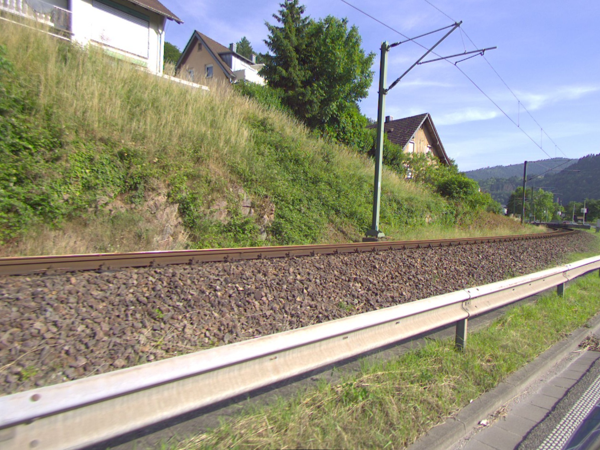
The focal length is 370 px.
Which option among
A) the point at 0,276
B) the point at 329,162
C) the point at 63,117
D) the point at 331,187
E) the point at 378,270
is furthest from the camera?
the point at 329,162

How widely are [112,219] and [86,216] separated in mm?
539

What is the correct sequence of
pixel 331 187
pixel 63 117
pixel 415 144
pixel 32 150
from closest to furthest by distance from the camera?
pixel 32 150
pixel 63 117
pixel 331 187
pixel 415 144

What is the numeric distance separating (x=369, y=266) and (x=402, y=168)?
89.1 ft

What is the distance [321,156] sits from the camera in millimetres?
19261

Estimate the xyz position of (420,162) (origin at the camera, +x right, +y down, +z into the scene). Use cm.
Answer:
(1121, -556, 3409)

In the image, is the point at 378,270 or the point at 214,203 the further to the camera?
the point at 214,203

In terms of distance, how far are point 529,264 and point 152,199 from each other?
10.4 metres

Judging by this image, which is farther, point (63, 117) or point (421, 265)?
point (63, 117)

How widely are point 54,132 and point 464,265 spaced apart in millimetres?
9551

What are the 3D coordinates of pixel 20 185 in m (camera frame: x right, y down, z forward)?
(-5.90, -0.80, 7.99)

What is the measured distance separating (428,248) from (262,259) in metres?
4.57

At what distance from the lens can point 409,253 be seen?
7.54 meters

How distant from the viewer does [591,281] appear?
26.6 ft

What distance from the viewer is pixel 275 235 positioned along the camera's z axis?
40.0 feet

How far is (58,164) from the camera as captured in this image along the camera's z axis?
838cm

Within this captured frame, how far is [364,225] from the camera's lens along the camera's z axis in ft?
55.9

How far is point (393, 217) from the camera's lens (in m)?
22.5

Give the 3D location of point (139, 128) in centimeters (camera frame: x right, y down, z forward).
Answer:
(-447, -260, 1046)

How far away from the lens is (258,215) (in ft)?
39.5

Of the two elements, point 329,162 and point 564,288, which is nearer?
point 564,288

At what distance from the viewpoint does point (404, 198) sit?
2410cm

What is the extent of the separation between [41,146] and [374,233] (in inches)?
436
